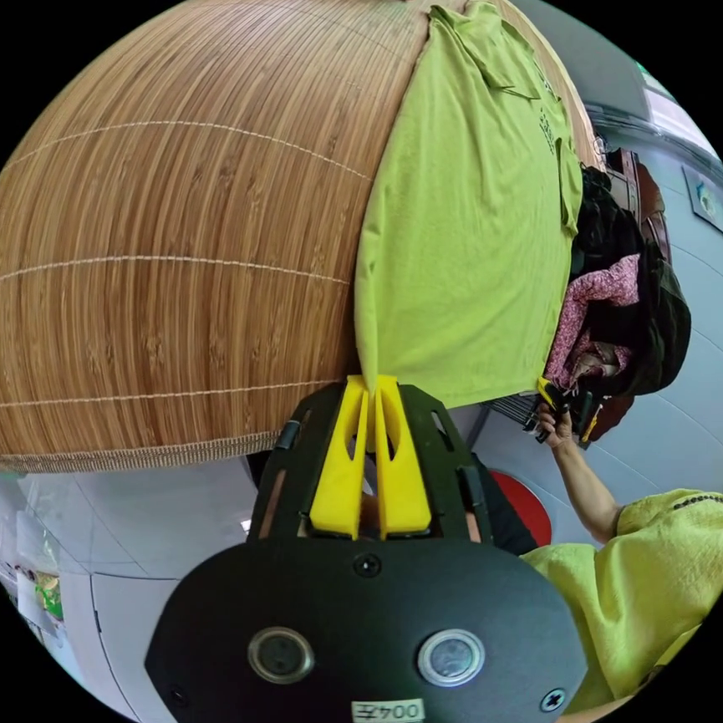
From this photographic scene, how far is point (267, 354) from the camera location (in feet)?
0.436

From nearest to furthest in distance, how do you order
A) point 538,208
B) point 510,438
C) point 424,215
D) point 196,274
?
point 196,274 → point 424,215 → point 538,208 → point 510,438

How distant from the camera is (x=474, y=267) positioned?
22.5 centimetres

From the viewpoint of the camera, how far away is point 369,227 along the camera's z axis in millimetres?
141

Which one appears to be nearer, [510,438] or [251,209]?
[251,209]

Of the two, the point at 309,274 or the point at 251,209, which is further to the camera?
the point at 309,274

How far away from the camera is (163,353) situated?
0.096 meters

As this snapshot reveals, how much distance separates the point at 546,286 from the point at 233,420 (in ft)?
1.885

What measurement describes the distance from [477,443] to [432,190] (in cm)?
248.1

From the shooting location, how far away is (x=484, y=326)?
27.5cm

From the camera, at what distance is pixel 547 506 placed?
4.586 ft

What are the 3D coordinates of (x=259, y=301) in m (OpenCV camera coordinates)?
(-0.055, -0.033, 0.120)

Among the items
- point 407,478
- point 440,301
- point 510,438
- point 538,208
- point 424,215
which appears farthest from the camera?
point 510,438

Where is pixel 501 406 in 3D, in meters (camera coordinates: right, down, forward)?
(1.064, 0.324, 1.574)

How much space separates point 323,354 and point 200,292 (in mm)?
85

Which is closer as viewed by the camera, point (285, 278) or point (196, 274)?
point (196, 274)

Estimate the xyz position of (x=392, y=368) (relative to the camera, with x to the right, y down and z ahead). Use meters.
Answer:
(0.026, 0.005, 0.200)

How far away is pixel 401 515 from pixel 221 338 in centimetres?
11.8

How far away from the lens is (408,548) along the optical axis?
0.148 feet

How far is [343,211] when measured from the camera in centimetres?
13.0

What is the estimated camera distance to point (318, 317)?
14.6 centimetres

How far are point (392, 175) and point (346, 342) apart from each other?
12.4 cm
